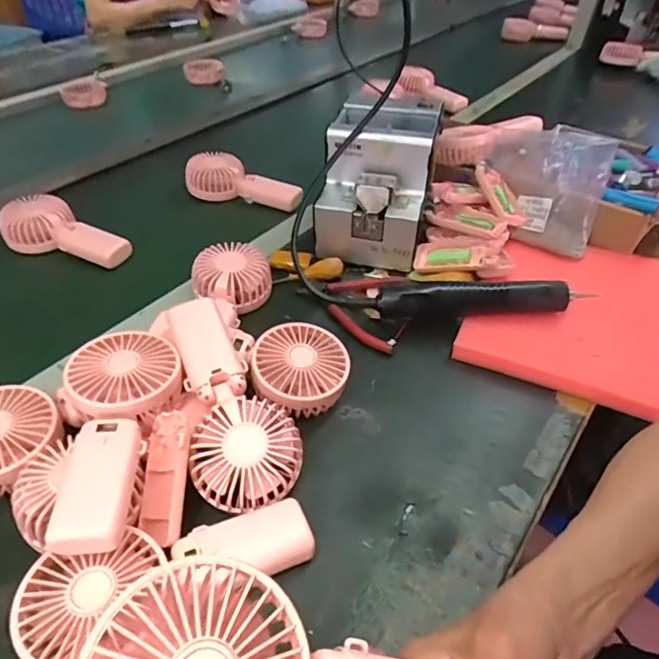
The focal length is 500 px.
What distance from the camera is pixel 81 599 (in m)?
0.30

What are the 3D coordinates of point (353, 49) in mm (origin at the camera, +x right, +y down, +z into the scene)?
(84, -969, 1738)

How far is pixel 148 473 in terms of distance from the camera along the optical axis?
1.271 feet

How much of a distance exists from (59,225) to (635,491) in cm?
67.3

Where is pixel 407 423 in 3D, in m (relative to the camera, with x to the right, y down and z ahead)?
(0.070, 0.084, 0.451)

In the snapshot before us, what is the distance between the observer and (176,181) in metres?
0.88

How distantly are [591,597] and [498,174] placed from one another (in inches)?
19.42

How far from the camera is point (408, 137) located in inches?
21.70

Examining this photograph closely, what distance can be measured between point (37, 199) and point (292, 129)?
22.18 inches

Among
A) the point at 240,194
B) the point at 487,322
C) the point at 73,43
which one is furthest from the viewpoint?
the point at 73,43

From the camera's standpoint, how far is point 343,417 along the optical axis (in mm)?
462

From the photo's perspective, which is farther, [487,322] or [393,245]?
[393,245]

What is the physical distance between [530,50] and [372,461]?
1.36m

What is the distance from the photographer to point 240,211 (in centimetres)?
76.2

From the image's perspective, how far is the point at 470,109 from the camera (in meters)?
0.96

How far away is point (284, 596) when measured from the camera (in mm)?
217

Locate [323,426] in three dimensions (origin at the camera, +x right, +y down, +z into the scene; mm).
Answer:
(-5, 89, 459)

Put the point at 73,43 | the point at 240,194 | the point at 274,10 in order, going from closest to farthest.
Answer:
the point at 240,194 < the point at 73,43 < the point at 274,10

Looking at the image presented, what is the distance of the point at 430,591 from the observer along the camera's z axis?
357 millimetres

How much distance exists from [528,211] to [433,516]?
1.278ft

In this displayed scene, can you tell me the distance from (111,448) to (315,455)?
0.17 meters

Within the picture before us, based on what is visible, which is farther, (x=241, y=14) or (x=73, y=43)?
(x=241, y=14)

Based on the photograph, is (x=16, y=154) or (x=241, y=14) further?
(x=241, y=14)
